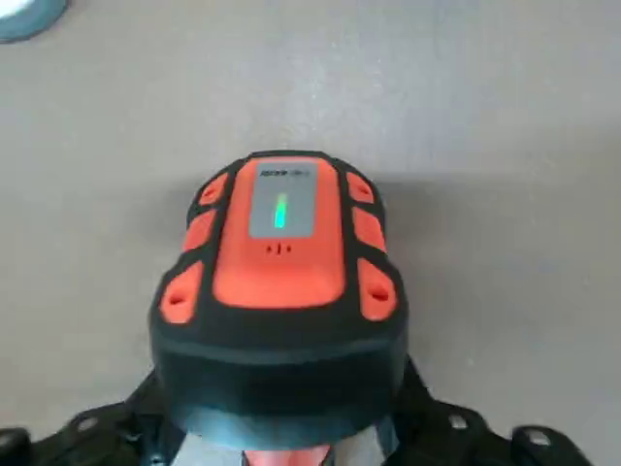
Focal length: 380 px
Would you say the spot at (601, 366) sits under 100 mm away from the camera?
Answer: no
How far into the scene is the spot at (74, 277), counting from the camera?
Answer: 183 mm
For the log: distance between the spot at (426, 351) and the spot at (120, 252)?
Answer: 155 mm
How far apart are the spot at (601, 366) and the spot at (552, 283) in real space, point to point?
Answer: 51 mm
